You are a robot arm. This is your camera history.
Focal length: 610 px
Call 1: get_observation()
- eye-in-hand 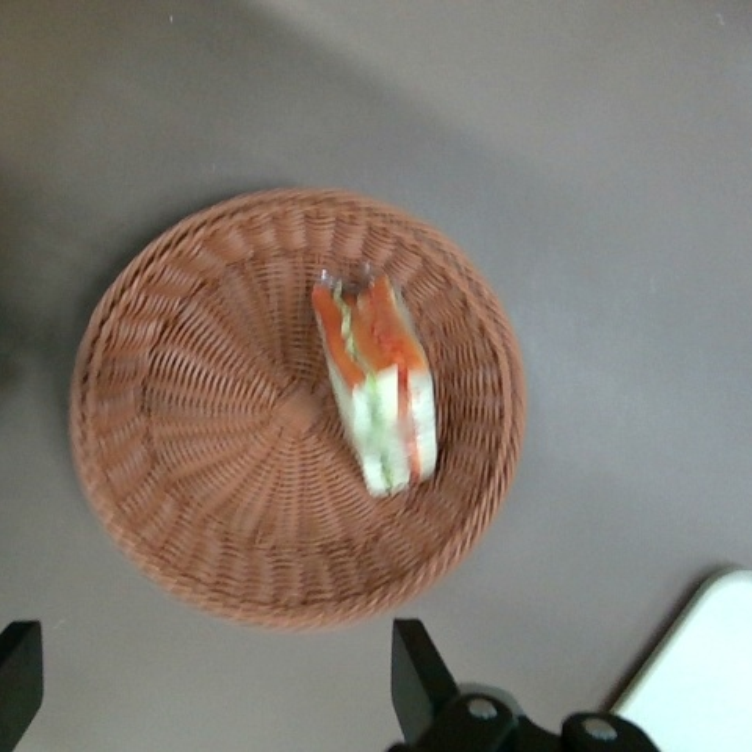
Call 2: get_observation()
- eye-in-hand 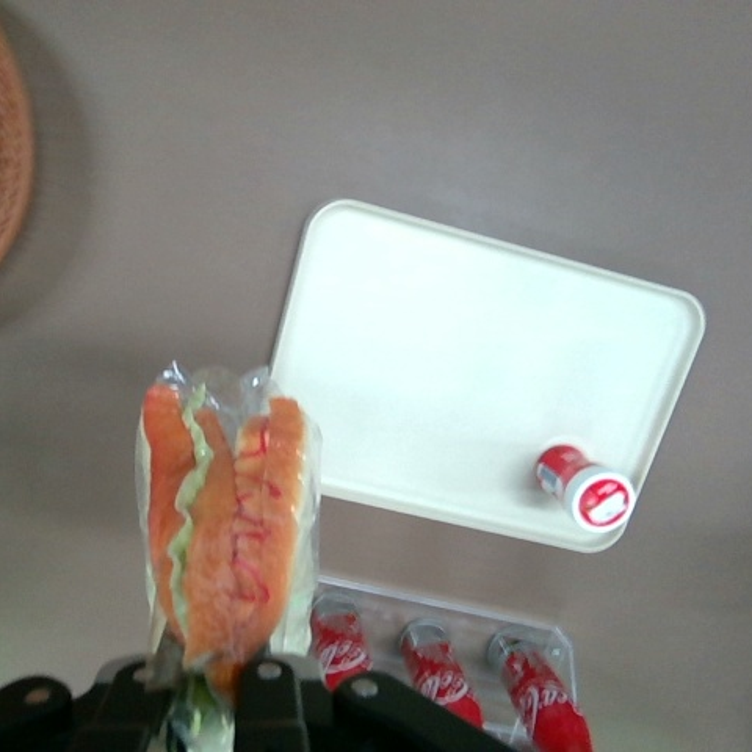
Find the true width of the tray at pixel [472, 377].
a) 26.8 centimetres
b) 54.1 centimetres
a
